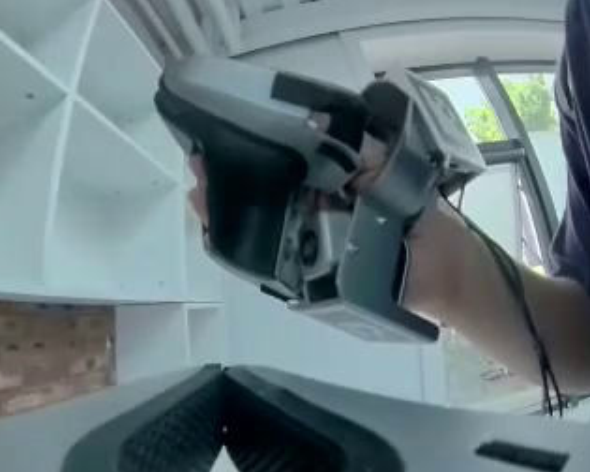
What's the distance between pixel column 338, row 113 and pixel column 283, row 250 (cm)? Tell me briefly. ~7.5 centimetres
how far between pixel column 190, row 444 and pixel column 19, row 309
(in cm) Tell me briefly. About 66.8 centimetres apart.
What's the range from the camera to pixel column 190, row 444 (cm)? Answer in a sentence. It's roughly 7.6 centimetres from the lens.
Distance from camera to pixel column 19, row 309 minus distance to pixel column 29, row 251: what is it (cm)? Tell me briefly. 15.4 centimetres farther.
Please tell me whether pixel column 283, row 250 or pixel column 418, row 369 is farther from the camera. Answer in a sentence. That would be pixel column 418, row 369.
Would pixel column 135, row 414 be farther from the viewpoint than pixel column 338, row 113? no
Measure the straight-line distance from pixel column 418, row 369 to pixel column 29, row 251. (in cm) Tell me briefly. Straight line: 130.9 centimetres.
